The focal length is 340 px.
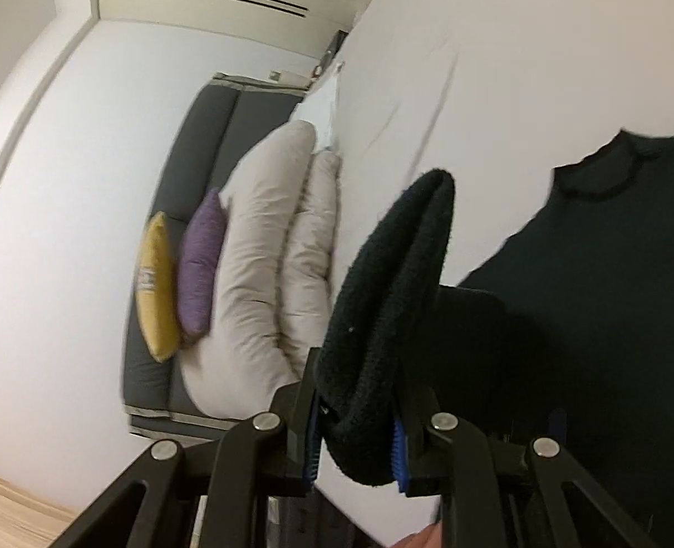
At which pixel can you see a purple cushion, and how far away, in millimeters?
(201,267), 923 millimeters

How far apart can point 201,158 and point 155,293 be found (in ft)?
3.399

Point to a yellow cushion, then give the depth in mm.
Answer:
(156,288), 911 mm

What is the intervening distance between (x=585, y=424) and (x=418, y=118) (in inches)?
23.61

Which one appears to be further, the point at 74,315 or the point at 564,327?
the point at 74,315

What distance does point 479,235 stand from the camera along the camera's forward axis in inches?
16.17

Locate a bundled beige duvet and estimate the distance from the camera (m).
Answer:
(266,261), 0.858 m

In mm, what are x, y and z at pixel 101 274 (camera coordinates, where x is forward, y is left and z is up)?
(1569, 1313, -6)

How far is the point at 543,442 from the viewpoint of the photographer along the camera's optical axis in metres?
0.064

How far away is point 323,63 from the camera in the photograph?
2.036m

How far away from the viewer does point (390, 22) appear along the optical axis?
883 millimetres

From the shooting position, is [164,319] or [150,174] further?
[150,174]

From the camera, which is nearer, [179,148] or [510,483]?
[510,483]

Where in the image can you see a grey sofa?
(216, 121)

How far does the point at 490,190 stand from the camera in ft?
1.321

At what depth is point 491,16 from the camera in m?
0.413

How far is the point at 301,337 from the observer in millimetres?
828

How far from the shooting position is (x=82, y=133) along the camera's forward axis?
161.3 centimetres

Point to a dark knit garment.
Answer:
(657,273)

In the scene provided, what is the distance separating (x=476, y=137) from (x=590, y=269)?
0.921 ft

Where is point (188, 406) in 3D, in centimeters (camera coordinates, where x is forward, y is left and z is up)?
(131.9, 65.3, -58.1)

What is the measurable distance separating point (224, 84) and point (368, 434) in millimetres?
2266
